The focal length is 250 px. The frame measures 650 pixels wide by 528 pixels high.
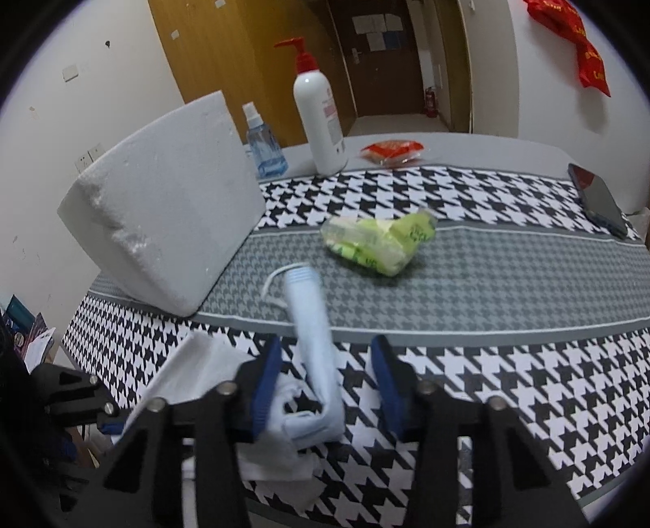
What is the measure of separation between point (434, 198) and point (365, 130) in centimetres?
302.3

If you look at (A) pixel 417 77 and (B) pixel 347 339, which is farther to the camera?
(A) pixel 417 77

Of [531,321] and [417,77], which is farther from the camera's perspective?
[417,77]

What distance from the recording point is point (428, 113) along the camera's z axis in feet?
8.79

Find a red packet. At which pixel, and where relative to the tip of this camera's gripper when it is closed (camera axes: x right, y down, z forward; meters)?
[392, 151], offset (0.086, -0.200, 0.158)

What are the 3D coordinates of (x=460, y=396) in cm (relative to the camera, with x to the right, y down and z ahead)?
(7.7, 6.9, 11.5)

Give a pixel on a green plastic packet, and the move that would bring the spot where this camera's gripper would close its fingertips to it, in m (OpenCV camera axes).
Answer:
[378, 243], offset (0.035, -0.059, 0.039)

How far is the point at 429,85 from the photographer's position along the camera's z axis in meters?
2.48

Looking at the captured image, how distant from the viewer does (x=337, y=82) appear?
2.26 meters

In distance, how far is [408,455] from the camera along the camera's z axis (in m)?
0.10

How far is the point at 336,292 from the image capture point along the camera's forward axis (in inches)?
7.44

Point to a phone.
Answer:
(597, 199)

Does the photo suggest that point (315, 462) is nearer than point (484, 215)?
Yes

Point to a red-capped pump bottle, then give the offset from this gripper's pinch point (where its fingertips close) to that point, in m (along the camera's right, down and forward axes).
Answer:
(318, 117), offset (-0.009, -0.230, 0.130)

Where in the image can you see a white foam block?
[162, 203]

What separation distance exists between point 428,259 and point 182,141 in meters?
0.23

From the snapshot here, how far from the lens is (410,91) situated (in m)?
2.65

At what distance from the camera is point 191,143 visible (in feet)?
0.57

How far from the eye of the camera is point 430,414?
0.07 meters

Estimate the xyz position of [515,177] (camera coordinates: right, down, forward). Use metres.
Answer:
(0.249, -0.130, 0.236)

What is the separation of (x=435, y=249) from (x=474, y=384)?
0.12 metres

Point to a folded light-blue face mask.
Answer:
[312, 345]

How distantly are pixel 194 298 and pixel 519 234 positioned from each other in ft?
1.00
